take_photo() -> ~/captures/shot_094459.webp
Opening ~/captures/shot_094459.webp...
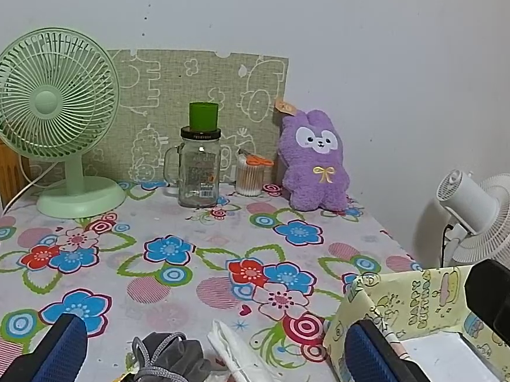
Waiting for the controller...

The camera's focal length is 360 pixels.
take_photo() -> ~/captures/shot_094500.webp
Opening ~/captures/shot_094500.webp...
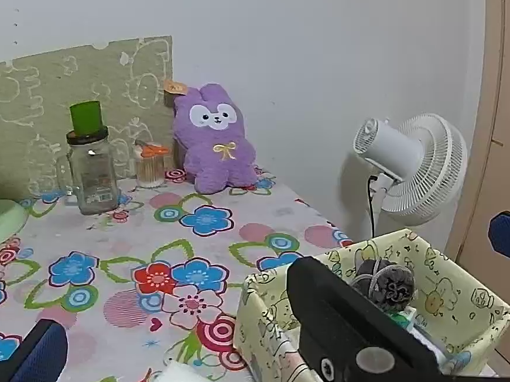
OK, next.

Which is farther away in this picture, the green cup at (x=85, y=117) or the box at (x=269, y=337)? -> the green cup
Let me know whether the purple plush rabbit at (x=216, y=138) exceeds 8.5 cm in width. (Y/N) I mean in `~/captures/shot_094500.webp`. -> Y
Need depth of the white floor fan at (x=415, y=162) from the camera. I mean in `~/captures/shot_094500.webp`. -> 75.3 cm
